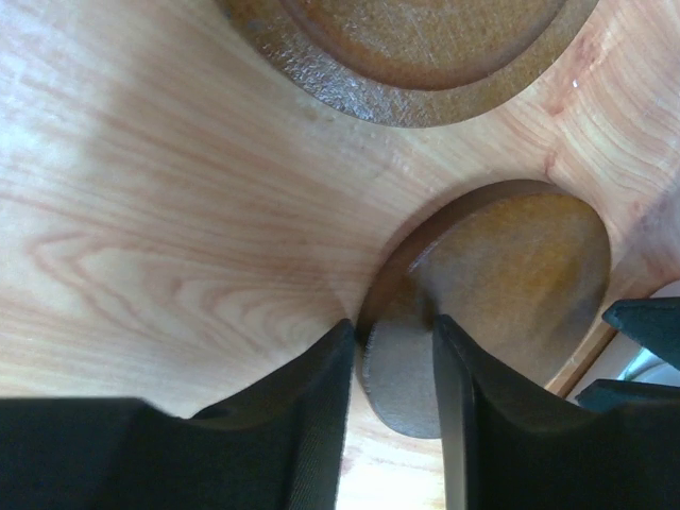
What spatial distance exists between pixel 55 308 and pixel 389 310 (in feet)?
0.28

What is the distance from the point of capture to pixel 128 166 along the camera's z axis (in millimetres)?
107

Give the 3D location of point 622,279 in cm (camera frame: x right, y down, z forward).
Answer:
(13.1, 1.2, 19.9)

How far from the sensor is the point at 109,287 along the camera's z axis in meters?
0.12

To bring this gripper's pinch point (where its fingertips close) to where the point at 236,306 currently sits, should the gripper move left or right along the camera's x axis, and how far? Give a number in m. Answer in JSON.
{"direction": "left", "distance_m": 0.045}

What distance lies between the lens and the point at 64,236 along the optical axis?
0.11m

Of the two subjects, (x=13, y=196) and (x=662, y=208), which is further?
(x=662, y=208)

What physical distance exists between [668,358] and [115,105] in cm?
22.3

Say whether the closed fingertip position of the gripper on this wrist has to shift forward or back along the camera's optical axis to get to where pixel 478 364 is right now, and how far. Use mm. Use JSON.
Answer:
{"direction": "back", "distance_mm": 56}

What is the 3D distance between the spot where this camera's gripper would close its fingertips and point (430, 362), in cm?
2.7

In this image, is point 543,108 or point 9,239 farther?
point 543,108

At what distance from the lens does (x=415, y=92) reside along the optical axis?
0.11 m

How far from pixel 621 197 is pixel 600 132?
0.115 ft

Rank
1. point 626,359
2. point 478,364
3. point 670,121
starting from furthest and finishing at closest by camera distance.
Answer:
point 626,359, point 670,121, point 478,364

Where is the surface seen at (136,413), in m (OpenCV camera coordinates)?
(-0.015, 0.012, 0.035)

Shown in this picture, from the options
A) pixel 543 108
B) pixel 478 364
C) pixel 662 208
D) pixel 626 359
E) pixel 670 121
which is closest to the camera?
pixel 478 364

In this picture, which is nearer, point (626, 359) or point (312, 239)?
point (312, 239)

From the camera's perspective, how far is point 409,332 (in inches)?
5.87

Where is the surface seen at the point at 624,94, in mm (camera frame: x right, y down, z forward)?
(97, -55, 147)

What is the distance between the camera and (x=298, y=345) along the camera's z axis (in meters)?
0.15

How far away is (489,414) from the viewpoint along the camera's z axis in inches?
2.63

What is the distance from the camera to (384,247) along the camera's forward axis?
0.466 ft

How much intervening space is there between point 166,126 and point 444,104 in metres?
0.07

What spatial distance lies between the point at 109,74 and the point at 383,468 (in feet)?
0.58

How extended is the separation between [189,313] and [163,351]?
13mm

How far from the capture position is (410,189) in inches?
5.32

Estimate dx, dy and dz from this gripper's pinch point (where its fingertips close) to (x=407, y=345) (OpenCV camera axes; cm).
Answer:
(0.6, 1.0, 0.4)
